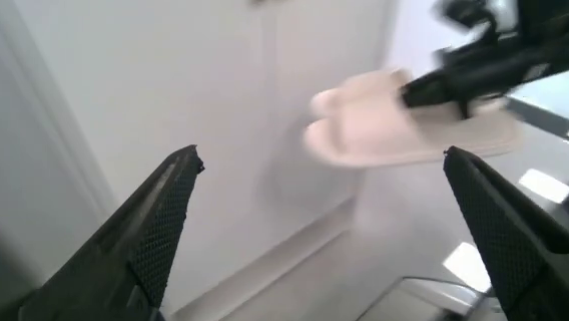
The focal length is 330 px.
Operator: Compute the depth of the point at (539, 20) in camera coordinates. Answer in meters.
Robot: Estimated at 0.304 m.
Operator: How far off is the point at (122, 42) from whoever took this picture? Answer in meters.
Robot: Roughly 0.318 m from the viewpoint.
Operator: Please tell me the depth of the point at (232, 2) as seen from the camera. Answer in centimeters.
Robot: It's about 36.5 cm away.
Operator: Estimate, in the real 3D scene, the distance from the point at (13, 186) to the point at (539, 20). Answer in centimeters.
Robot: Close to 76.1 cm.
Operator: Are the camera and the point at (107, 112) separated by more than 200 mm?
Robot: Yep.
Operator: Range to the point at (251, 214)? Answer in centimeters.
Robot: 60.1 cm or so.
